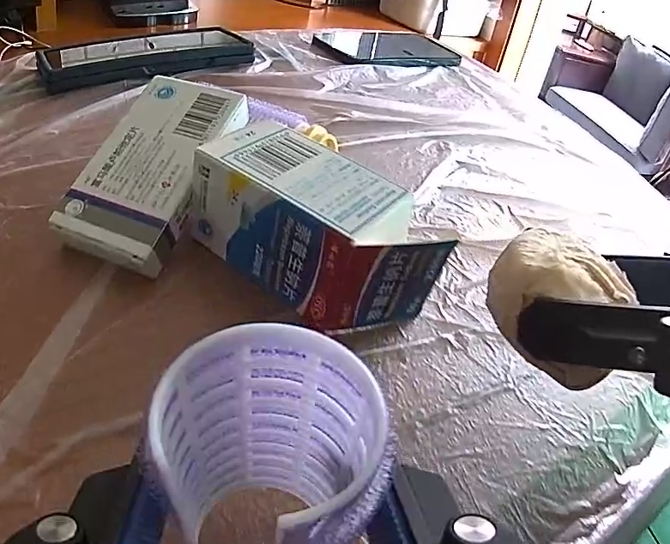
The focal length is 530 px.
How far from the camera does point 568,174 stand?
1.180 ft

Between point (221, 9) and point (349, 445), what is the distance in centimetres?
157.4

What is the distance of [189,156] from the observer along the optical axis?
0.211 metres

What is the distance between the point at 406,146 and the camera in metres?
0.326

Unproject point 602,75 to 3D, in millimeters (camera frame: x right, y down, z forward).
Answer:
(1435, -1034, 2393)

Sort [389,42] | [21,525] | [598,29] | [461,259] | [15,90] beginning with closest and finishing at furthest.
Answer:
[21,525] < [461,259] < [15,90] < [389,42] < [598,29]

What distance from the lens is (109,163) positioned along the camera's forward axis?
0.680ft

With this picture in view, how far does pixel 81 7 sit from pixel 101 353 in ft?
4.975

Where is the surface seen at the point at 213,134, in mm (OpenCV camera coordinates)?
(-51, -60, 217)

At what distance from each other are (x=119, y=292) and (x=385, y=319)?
0.105 metres

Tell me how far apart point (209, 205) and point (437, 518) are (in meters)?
0.156

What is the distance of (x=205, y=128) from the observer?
0.218 m

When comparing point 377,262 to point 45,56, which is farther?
point 45,56

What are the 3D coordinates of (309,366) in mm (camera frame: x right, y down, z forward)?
(-5, 17, 97)

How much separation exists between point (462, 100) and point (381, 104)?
92 mm

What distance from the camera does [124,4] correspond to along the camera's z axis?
1162 mm

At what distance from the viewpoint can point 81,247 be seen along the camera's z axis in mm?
197

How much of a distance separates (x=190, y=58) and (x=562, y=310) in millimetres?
308

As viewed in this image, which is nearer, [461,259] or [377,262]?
[377,262]

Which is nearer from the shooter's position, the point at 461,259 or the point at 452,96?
the point at 461,259

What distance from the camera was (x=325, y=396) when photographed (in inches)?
3.89

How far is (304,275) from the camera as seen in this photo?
0.192 m

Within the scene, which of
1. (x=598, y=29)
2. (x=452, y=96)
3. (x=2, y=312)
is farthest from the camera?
(x=598, y=29)
